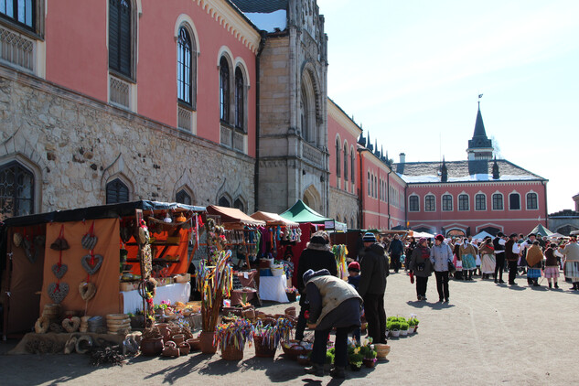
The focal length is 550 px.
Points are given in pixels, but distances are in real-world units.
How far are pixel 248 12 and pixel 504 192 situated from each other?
53.4 metres

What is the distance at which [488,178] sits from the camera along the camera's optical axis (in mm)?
69875

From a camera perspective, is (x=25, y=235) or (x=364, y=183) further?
(x=364, y=183)

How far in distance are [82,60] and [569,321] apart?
10672mm

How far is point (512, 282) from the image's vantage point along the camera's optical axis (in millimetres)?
18125

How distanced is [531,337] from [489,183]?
208 feet

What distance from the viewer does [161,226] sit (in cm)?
1063

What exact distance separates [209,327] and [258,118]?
13995 millimetres

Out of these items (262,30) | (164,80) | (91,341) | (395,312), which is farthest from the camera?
(262,30)

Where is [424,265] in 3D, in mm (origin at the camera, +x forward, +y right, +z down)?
(13188, 3226, 1733)

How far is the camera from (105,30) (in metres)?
11.7

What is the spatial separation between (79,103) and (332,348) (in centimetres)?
700

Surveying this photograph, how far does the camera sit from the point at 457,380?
622 centimetres

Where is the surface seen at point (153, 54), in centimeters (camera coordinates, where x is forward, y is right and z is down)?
(1372, -338, -344)

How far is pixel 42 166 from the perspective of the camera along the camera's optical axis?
9.92 meters

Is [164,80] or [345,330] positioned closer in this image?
[345,330]

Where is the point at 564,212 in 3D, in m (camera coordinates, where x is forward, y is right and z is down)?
(68.25, 33.96, 2.43)

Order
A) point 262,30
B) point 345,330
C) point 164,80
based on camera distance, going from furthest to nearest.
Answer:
point 262,30 → point 164,80 → point 345,330

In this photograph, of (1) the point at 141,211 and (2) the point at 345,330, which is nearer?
(2) the point at 345,330

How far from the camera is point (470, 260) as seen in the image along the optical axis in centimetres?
2116

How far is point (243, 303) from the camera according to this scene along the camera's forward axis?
11039 millimetres

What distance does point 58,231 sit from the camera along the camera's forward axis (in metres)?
8.41

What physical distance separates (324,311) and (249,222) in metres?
6.61
